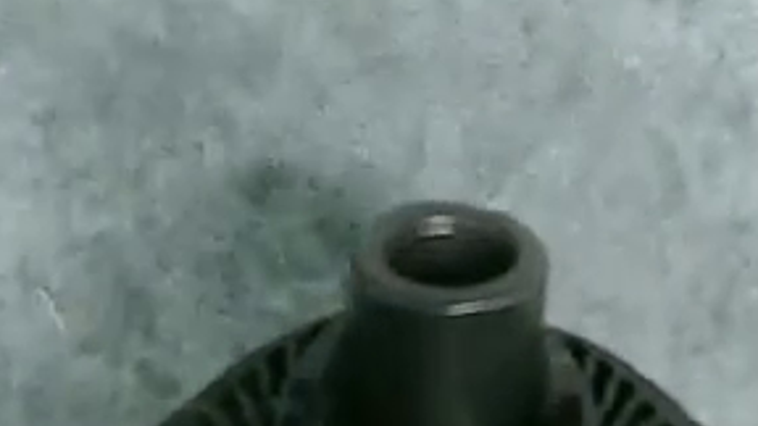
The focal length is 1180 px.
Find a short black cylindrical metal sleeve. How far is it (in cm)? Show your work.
Location: (443, 343)
Endpoints: (340, 399), (546, 399)
Size in pixels = 546 - 340 = 206 px
Actual size ≈ 2.0 cm
Distance from the camera = focal length * actual size / size in pixels = 1180 * 2.0 / 206 = 11.5 cm
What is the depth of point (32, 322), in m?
0.174
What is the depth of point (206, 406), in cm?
10.7
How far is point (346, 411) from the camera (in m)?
0.114
